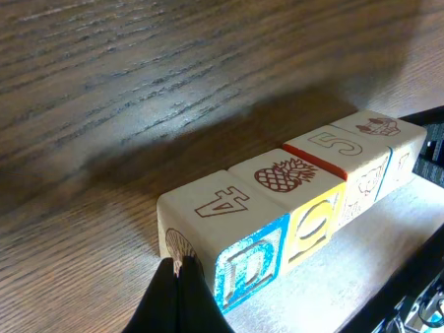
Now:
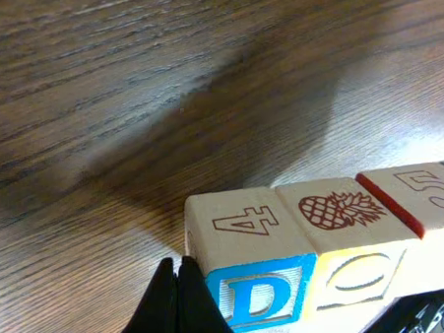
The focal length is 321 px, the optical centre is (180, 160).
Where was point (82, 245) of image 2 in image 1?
[45, 254]
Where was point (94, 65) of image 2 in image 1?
[45, 71]
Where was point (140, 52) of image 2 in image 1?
[93, 57]
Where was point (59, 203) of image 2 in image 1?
[17, 212]
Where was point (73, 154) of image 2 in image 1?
[29, 161]
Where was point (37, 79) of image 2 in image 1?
out of view
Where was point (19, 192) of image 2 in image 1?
out of view
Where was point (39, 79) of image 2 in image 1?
out of view
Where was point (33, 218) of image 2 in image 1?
out of view
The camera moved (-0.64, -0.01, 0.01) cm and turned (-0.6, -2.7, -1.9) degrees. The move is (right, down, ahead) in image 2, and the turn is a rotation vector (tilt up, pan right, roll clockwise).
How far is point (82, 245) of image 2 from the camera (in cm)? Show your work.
Same point in image 1: (45, 254)
Lens distortion: small
With the camera's turn undone = (45, 254) rotated by (0.6, 2.7, 1.9) degrees = (60, 244)
Disparity in x = 60 − 82 = -22 px
Pixels from centre = 60 − 180 = -120 px
Depth = (focal length × move right − pixels from centre × move ahead) ÷ disparity = (321 × (-0.64) − (-120) × 0.01) ÷ (-22) = (-205.44 − (-1.2)) ÷ (-22) = -204.24 ÷ (-22) = 9.3 cm
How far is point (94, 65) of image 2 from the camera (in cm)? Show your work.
Same point in image 1: (45, 71)
Lens distortion: small
With the camera's turn undone = (45, 71) rotated by (0.6, 2.7, 1.9) degrees = (65, 65)
Disparity in x = 65 − 94 = -29 px
Pixels from centre = 65 − 180 = -115 px
Depth = (focal length × move right − pixels from centre × move ahead) ÷ disparity = (321 × (-0.64) − (-115) × 0.01) ÷ (-29) = (-205.44 − (-1.15)) ÷ (-29) = -204.29 ÷ (-29) = 7.0 cm
